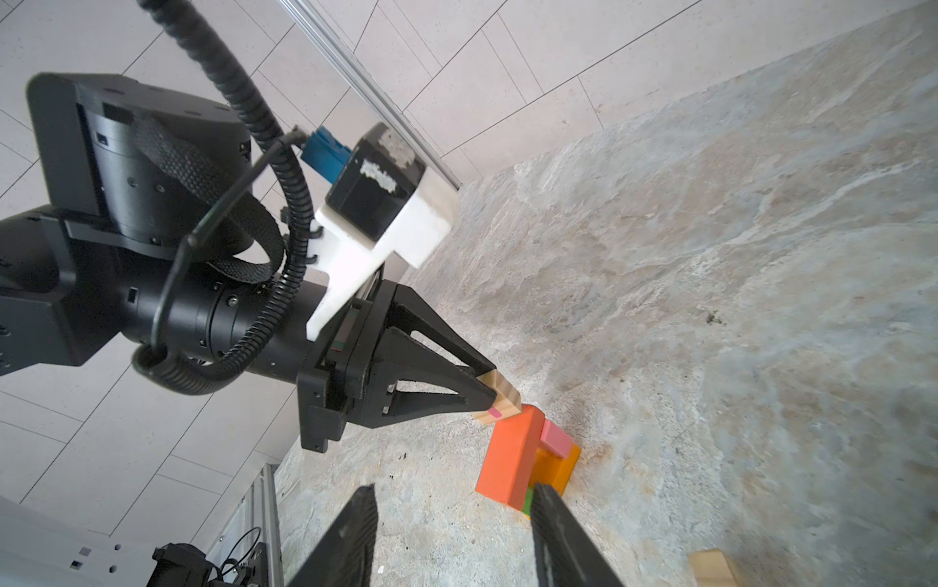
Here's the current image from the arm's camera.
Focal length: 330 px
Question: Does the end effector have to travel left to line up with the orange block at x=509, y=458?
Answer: No

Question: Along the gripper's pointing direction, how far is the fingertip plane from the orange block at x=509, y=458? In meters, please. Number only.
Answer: 0.088

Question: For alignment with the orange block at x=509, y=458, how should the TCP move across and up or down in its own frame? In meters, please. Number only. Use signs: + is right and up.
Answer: 0.039, -0.083

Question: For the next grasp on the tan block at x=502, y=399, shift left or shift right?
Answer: right

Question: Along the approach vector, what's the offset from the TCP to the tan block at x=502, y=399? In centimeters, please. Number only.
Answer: 9.7

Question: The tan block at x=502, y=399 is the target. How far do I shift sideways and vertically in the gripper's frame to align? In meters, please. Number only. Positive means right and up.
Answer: 0.033, -0.046

